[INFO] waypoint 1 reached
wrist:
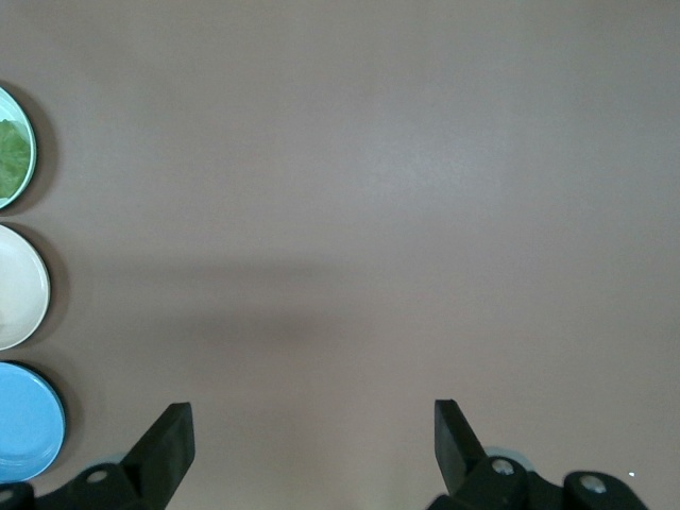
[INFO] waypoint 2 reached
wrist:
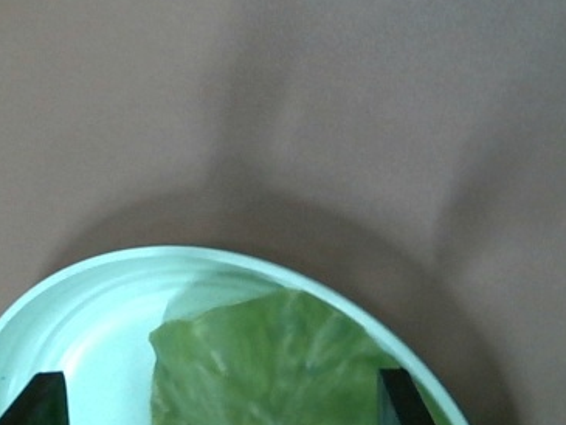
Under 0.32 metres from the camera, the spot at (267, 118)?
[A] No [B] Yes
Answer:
[B] Yes
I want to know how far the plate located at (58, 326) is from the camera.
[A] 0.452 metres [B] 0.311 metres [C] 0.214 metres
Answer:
[C] 0.214 metres
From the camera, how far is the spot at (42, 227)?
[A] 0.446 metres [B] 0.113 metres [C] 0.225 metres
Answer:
[C] 0.225 metres
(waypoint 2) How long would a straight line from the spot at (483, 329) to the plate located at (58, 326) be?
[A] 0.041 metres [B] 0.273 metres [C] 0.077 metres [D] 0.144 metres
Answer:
[D] 0.144 metres
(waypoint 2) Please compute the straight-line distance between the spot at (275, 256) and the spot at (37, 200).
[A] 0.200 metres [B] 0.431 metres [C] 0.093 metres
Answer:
[C] 0.093 metres
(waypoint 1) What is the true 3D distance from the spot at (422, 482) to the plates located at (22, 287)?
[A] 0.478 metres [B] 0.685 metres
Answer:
[B] 0.685 metres
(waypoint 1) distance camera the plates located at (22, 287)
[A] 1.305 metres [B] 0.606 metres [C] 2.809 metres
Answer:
[B] 0.606 metres
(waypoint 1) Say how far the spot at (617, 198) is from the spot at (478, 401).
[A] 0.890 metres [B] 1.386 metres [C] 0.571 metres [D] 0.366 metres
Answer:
[D] 0.366 metres
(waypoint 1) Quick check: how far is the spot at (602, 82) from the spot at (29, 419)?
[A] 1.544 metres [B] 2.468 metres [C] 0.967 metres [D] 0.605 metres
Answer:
[C] 0.967 metres
